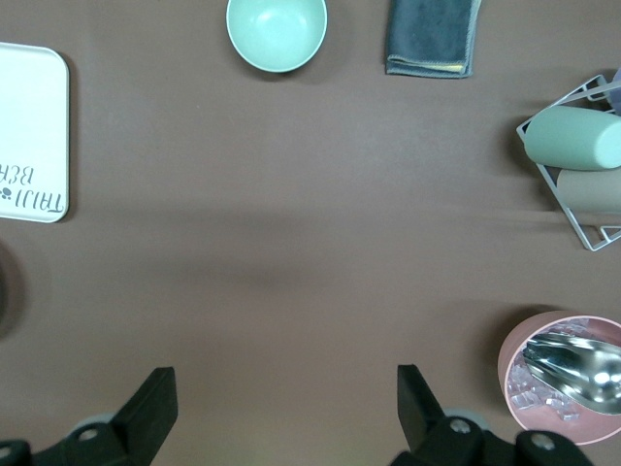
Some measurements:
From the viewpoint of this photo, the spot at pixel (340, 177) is 58 centimeters away.
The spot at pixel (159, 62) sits 56 centimeters from the camera.
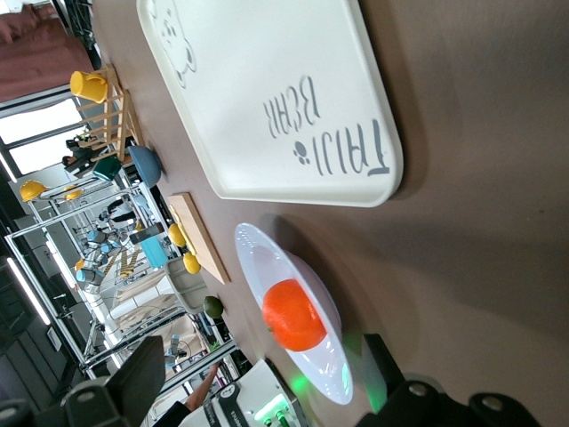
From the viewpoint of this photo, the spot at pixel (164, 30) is 41 centimeters away.
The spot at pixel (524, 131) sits 12 centimeters from the camera.
